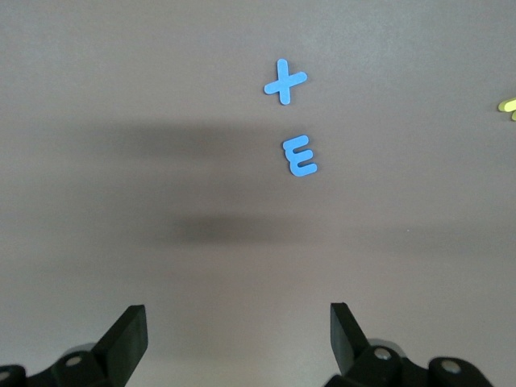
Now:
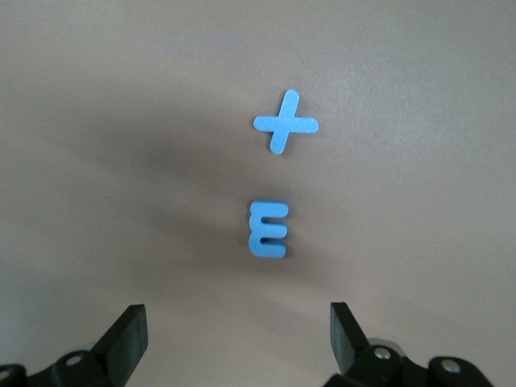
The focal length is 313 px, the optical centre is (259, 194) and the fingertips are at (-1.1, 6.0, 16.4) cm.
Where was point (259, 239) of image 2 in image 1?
[297, 164]
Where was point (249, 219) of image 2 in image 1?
[285, 154]
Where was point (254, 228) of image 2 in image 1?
[291, 159]
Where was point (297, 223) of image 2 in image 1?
[317, 145]
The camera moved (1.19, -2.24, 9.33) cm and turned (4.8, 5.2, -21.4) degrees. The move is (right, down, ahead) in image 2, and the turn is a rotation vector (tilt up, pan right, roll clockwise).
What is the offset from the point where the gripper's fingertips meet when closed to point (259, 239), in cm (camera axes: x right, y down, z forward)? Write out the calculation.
In image 1: (297, 164)
Lens distortion: small
With the camera's turn undone = (297, 164) rotated by (-4.8, -5.2, 21.4) degrees = (272, 200)
Shift in y = 200 - 239 = -39 px
Pixels from centre = 200 - 194 = 6 px
Depth = (focal length × move down - pixels from centre × move ahead) / shift = (313 × (-2.24) - 6 × 9.33) / (-39) = (-701.12 - 55.98) / (-39) = -757.1 / (-39) = 19.4 cm
Right of the camera = (x - centre x) × depth / focal length = (259 - 259) × 19.4 / 313 = 0.0 cm
Down from the camera = (y - centre y) × depth / focal length = (239 - 194) × 19.4 / 313 = 2.8 cm
Offset = (right, down, depth) - fingertips = (0.0, 2.8, 19.4) - (-1.1, 6.0, 16.4) = (1.1, -3.2, 3.0) cm
Between the fingers? no
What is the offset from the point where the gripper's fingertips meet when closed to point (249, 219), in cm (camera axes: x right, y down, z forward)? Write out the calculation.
In image 1: (285, 154)
Lens distortion: small
With the camera's turn undone = (285, 154) rotated by (-4.8, -5.2, 21.4) degrees = (265, 187)
Shift in y = 187 - 219 = -32 px
Pixels from centre = 187 - 194 = -7 px
Depth = (focal length × move down - pixels from centre × move ahead) / shift = (313 × (-2.24) - (-7) × 9.33) / (-32) = (-701.12 - (-65.31)) / (-32) = -635.81 / (-32) = 19.9 cm
Right of the camera = (x - centre x) × depth / focal length = (249 - 259) × 19.9 / 313 = -0.6 cm
Down from the camera = (y - centre y) × depth / focal length = (219 - 194) × 19.9 / 313 = 1.6 cm
Offset = (right, down, depth) - fingertips = (-0.6, 1.6, 19.9) - (-1.1, 6.0, 16.4) = (0.5, -4.4, 3.5) cm
Between the fingers? no
